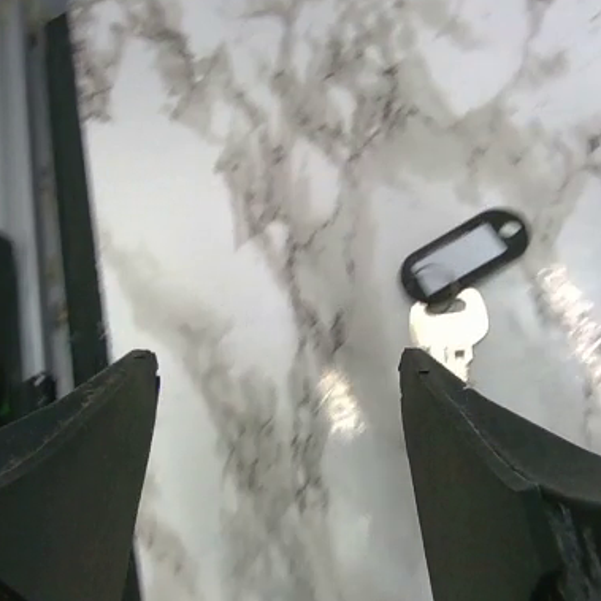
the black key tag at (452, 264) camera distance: 22.1cm
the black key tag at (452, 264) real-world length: 4.7cm
